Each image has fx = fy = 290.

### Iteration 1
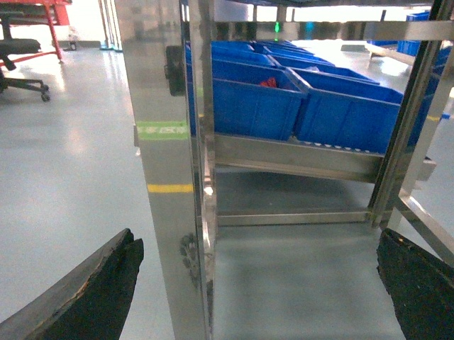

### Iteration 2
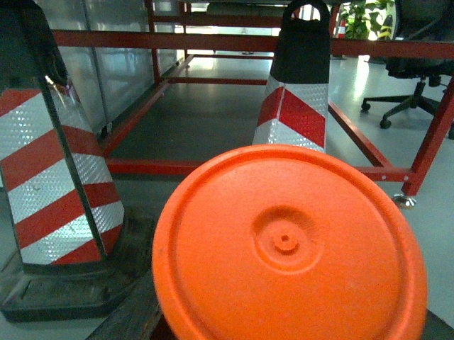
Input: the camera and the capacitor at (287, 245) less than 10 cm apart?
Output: yes
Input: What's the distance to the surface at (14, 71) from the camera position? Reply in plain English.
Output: 49.8 cm or so.
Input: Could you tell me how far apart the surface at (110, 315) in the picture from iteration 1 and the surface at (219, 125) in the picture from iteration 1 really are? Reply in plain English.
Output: The distance is about 84.2 cm.
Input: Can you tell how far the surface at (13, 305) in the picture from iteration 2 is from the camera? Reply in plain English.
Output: The depth is 62.9 cm.
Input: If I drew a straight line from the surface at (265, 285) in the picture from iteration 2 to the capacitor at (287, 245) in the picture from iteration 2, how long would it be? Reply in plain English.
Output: roughly 1.0 cm
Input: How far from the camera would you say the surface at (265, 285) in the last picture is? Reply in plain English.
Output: It's about 6.2 cm away.
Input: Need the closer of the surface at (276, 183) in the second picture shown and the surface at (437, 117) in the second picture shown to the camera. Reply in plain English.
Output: That's the surface at (276, 183) in the second picture shown.
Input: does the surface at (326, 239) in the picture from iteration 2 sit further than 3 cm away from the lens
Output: yes
